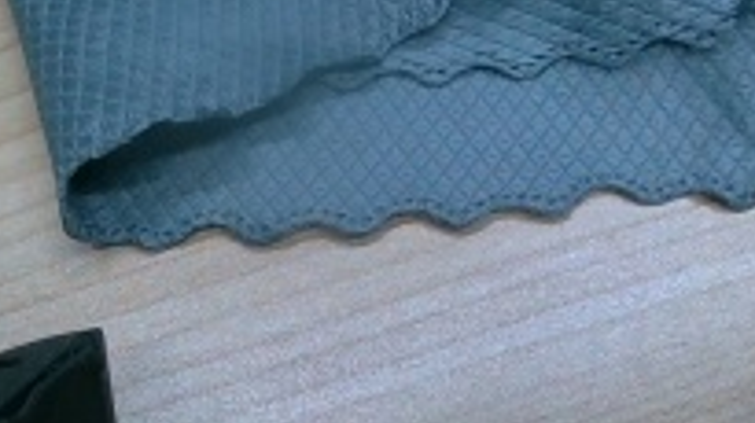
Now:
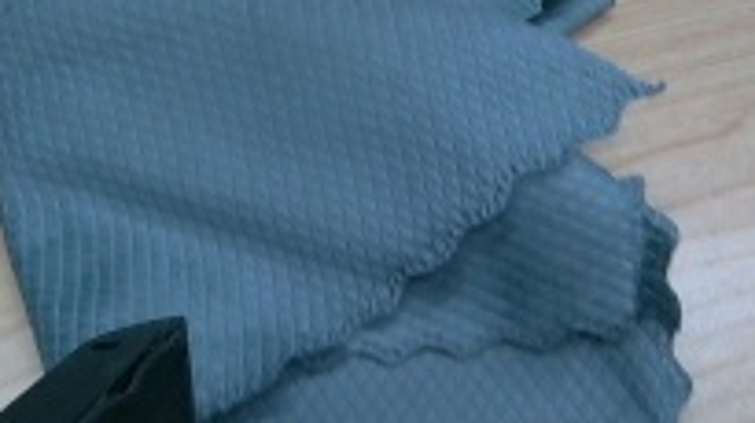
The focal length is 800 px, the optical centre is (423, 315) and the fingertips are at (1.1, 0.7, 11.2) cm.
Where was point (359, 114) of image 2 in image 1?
out of view
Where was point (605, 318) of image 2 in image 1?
[696, 20]
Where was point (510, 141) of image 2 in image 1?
out of view
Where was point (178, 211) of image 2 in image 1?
out of view
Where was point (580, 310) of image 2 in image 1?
[664, 12]
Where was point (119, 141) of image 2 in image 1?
out of view
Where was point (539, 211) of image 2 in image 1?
out of view
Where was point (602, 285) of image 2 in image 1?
out of view
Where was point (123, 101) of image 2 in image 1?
out of view
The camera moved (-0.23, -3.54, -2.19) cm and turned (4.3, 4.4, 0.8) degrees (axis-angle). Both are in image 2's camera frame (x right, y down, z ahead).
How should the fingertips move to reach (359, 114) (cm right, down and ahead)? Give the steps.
Same point in image 1: out of view, so can't triangulate
Depth by eye ≈ 15.5 cm
Right of the camera = (x - centre x) × depth / focal length = (359 - 423) × 15.5 / 800 = -1.2 cm
Down from the camera = (y - centre y) × depth / focal length = (114 - 315) × 15.5 / 800 = -3.9 cm
From the fingertips = (right, down, depth) - fingertips = (-1.2, -3.9, 15.5) - (1.1, 0.7, 11.2) = (-2.3, -4.6, 4.3) cm
Between the fingers? no
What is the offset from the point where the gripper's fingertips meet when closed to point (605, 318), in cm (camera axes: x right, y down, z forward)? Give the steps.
Same point in image 1: (696, 20)
Lens distortion: small
With the camera's turn undone = (696, 20) rotated by (-4.3, -4.4, -0.8) degrees = (620, 89)
Parallax in y = 89 - 318 = -229 px
Pixels from centre = 89 - 315 = -226 px
Depth = (focal length × move down - pixels from centre × move ahead) / parallax = (800 × (-3.54) - (-226) × (-2.19)) / (-229) = (-2832 - 494.94) / (-229) = -3326.94 / (-229) = 14.5 cm
Right of the camera = (x - centre x) × depth / focal length = (605 - 423) × 14.5 / 800 = 3.3 cm
Down from the camera = (y - centre y) × depth / focal length = (318 - 315) × 14.5 / 800 = 0.1 cm
From the fingertips = (right, down, depth) - fingertips = (3.3, 0.1, 14.5) - (1.1, 0.7, 11.2) = (2.2, -0.6, 3.3) cm
Between the fingers? no
